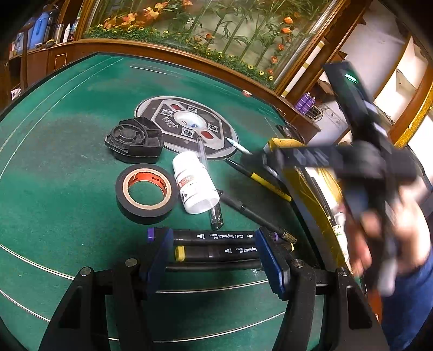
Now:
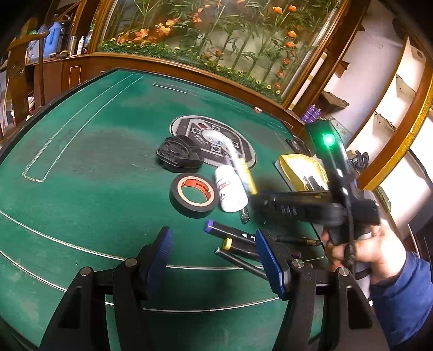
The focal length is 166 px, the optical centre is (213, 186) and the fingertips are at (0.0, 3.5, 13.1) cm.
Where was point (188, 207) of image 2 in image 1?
[133, 212]
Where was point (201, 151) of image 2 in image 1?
[163, 136]
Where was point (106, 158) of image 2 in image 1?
[59, 150]
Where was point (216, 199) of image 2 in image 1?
[174, 199]
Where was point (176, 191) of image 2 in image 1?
[121, 189]
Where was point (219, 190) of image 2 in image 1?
[180, 186]
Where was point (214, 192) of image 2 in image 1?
[171, 190]
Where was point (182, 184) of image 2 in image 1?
[130, 179]
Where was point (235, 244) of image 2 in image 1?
[191, 254]
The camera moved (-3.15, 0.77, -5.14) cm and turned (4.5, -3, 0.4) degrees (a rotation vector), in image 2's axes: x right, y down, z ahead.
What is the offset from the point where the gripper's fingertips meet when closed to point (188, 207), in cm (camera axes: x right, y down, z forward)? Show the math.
In image 1: (133, 212)
Lens distortion: too large to triangulate
Depth by eye ≈ 17.8 cm
Right of the camera = (x − centre x) × depth ÷ focal length = (188 − 213) × 17.8 ÷ 166 = -2.7 cm
Down from the camera = (y − centre y) × depth ÷ focal length = (207 − 186) × 17.8 ÷ 166 = 2.3 cm
Offset = (right, down, depth) − fingertips = (-2.7, 2.3, 17.8) − (0.0, 3.5, 13.1) = (-2.7, -1.2, 4.7) cm
Between the fingers? no
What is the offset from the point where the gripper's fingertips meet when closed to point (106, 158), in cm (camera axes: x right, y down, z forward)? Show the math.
In image 1: (59, 150)
Lens distortion: too large to triangulate
Depth by eye ≈ 19.0 cm
Right of the camera ≈ -14.5 cm
Down from the camera ≈ -3.7 cm
Offset = (right, down, depth) − fingertips = (-14.5, -3.7, 19.0) − (0.0, 3.5, 13.1) = (-14.5, -7.2, 5.9) cm
Between the fingers? no
